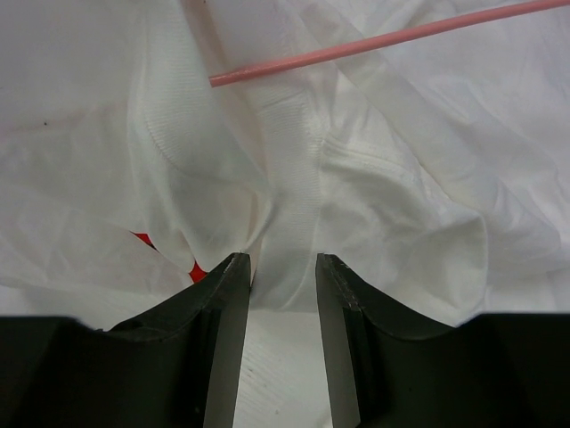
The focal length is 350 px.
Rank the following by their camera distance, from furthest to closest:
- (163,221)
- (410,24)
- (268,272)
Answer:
(410,24), (268,272), (163,221)

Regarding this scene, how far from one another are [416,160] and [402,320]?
0.336 feet

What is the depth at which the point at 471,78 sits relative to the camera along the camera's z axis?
9.68 inches

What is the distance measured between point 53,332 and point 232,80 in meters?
0.107

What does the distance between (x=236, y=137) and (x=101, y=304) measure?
0.830ft

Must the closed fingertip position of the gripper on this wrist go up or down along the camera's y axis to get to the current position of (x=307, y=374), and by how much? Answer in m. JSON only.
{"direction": "down", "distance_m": 0.100}

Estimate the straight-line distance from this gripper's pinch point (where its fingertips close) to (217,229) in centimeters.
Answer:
3.2

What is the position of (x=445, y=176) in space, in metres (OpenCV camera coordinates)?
(0.079, -0.017, 0.169)

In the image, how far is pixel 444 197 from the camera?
0.163m

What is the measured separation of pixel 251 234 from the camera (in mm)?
159

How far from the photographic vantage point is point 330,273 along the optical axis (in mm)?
115

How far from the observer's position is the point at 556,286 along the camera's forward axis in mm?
244

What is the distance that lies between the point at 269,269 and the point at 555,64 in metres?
0.251

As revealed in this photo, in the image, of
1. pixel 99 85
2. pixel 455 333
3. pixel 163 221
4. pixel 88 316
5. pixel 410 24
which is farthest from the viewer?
pixel 88 316

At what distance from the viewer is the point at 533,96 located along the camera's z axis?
24.3cm

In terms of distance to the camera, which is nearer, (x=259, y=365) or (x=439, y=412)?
(x=439, y=412)

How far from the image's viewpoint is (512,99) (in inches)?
9.58

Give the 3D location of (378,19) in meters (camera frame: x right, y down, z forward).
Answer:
(0.079, -0.158, 0.284)

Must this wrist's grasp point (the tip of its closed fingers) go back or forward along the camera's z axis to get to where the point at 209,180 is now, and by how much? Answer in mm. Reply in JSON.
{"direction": "back", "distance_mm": 18}

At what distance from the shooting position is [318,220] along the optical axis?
156 millimetres

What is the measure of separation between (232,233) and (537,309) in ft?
0.740

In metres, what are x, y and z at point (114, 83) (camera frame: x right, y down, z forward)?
(-0.056, -0.043, 0.116)

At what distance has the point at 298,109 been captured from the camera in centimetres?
13.5

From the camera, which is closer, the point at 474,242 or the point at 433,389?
the point at 433,389

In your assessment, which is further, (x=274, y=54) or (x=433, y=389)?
(x=274, y=54)

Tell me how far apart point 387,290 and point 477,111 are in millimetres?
149

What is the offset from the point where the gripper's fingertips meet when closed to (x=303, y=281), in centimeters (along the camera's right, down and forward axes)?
(1.0, 1.2, 1.9)
